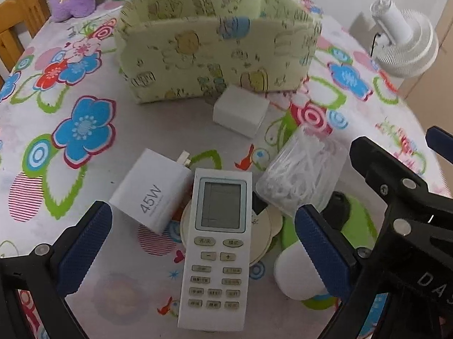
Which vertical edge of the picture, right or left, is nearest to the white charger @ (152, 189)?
left

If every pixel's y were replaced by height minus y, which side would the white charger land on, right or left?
left

